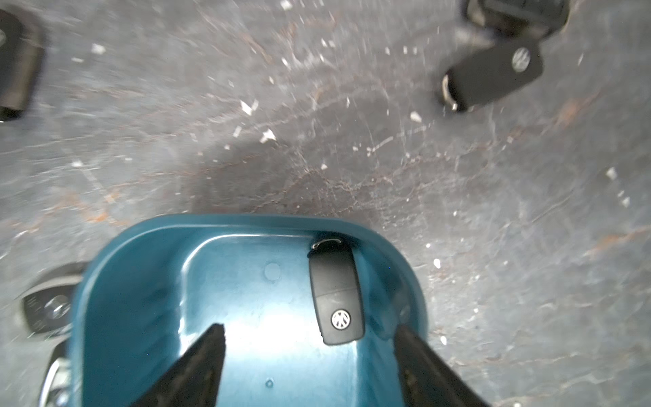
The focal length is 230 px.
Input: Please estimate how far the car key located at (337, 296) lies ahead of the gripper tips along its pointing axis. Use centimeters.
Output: 4.7
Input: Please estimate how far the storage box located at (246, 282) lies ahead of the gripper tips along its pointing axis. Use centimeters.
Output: 6.2
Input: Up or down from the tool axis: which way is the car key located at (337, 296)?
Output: down
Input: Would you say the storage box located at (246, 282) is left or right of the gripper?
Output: left
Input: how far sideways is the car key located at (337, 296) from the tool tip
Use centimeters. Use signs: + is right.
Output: 1.5
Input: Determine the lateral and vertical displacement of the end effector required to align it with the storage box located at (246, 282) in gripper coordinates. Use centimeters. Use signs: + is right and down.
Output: -5.0, 3.4
